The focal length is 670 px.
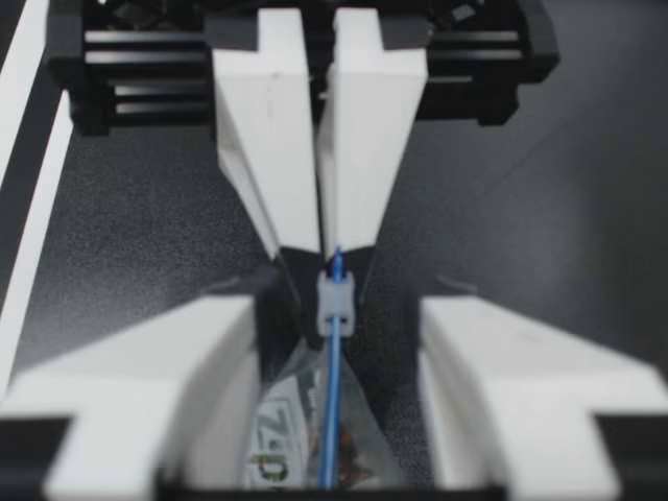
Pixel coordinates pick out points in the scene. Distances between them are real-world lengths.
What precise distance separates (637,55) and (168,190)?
0.985 ft

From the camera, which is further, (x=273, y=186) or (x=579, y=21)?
(x=579, y=21)

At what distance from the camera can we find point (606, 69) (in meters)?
0.406

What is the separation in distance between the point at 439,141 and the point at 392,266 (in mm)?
85

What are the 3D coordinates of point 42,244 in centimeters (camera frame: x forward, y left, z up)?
(31.2, 13.5, 0.7)

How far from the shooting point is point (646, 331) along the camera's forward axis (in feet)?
1.043

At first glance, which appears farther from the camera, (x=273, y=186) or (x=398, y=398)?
(x=398, y=398)

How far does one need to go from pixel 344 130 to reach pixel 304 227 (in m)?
0.024

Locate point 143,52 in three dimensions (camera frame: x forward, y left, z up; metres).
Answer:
(0.161, 0.045, 0.050)

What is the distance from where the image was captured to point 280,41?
6.03 inches

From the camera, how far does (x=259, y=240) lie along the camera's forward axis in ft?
1.057

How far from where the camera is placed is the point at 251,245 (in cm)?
32.0

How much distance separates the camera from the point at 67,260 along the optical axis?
0.308 meters

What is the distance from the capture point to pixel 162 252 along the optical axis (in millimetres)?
314

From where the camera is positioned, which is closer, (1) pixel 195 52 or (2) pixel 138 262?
(1) pixel 195 52

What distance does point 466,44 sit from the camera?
17.9 centimetres

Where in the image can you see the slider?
(336, 297)

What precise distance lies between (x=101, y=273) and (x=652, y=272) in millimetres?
269
